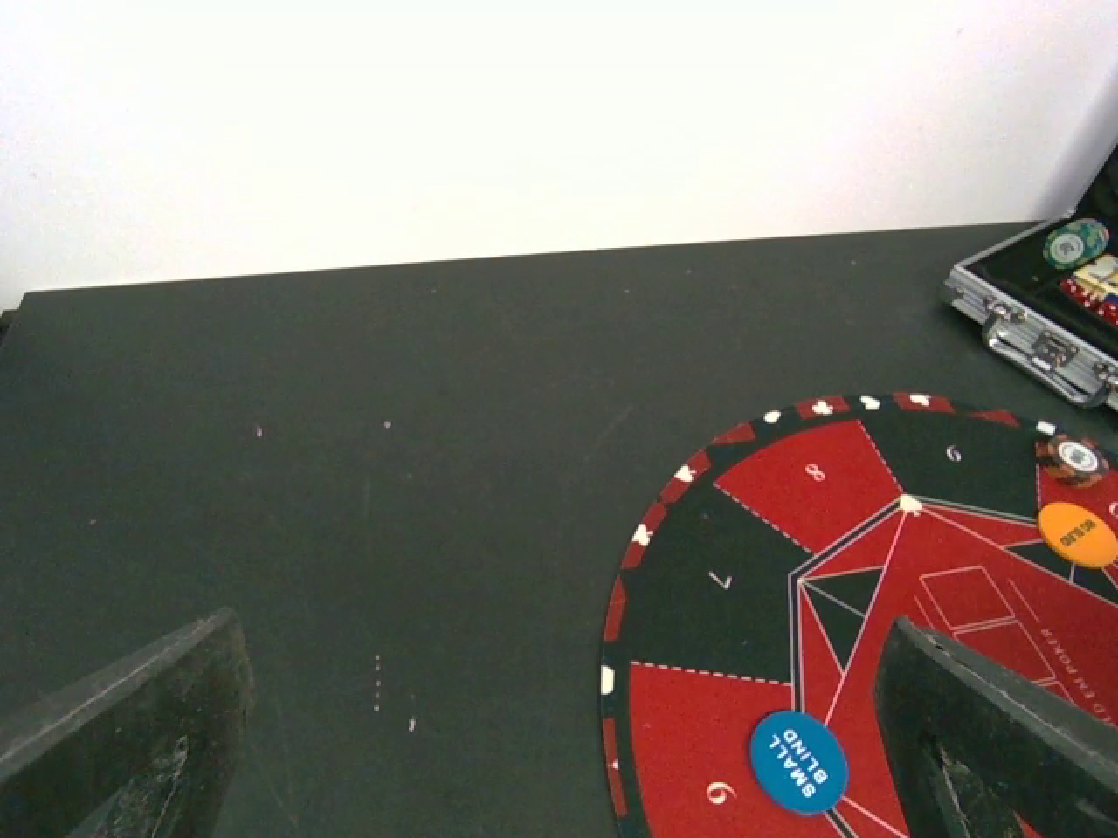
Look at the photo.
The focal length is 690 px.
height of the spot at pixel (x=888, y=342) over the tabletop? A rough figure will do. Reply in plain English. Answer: It's 0 inches up.
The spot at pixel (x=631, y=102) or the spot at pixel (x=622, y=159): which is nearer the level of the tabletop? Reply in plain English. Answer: It's the spot at pixel (x=622, y=159).
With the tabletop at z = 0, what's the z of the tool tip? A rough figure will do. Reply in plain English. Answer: I'd estimate 11 inches.
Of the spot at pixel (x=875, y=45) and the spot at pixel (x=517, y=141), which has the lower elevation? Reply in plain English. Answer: The spot at pixel (x=517, y=141) is lower.
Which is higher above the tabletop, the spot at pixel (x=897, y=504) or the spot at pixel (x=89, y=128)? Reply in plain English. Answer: The spot at pixel (x=89, y=128) is higher.
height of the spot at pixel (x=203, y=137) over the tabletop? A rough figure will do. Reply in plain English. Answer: Its height is 5 inches.
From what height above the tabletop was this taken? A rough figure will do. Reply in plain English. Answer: The camera is at 14 inches.
